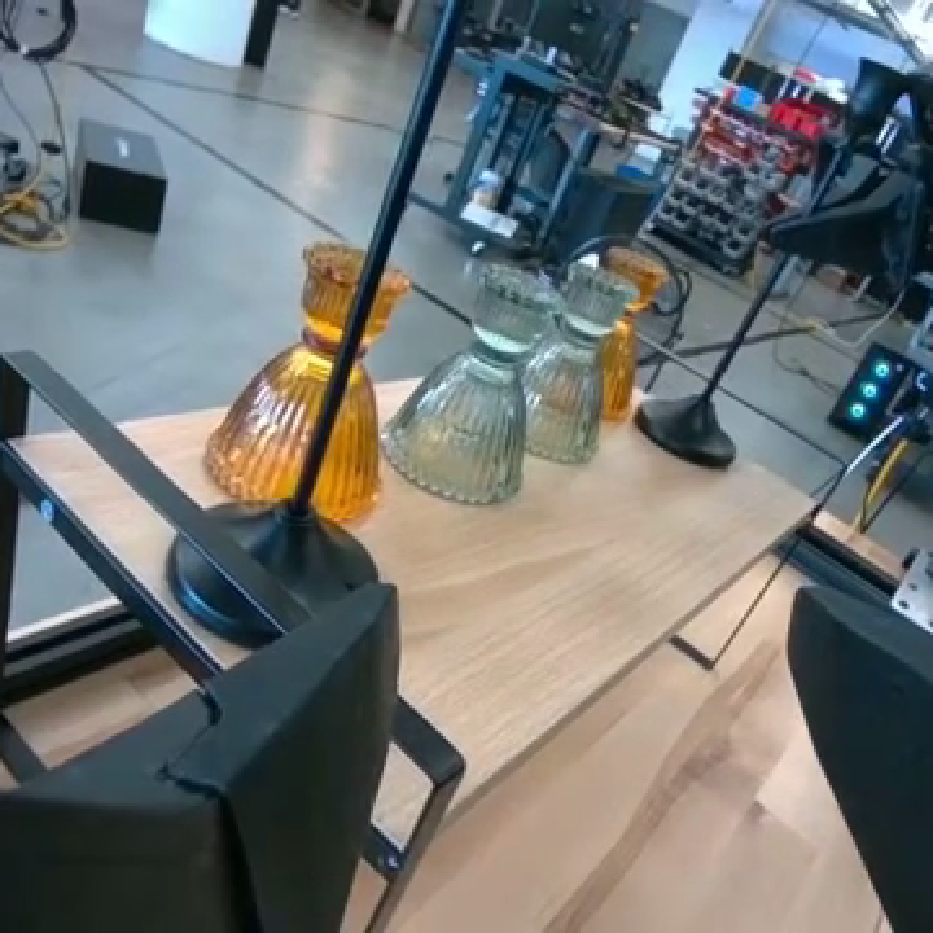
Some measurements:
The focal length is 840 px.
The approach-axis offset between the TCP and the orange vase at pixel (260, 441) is 22 cm.
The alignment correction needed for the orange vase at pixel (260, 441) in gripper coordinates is 11 cm to the left and 5 cm down.
